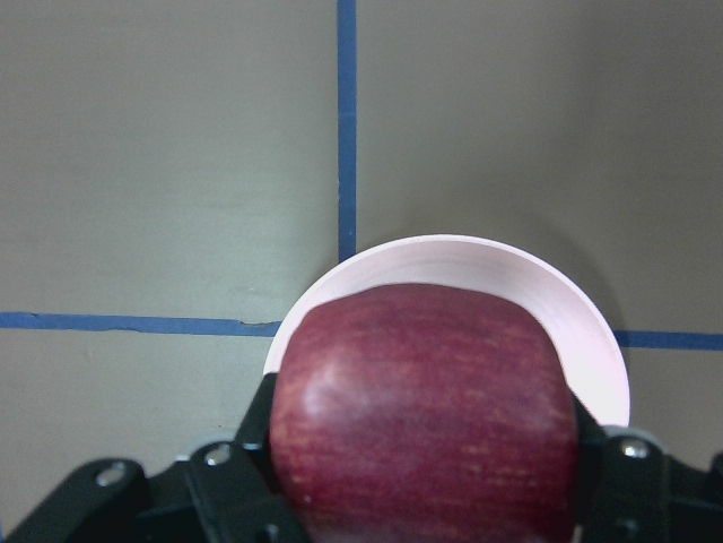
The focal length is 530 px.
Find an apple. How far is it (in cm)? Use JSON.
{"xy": [425, 429], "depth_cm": 10.6}
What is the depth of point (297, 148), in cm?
28.7
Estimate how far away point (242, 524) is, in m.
0.083
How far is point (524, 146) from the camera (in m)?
0.279
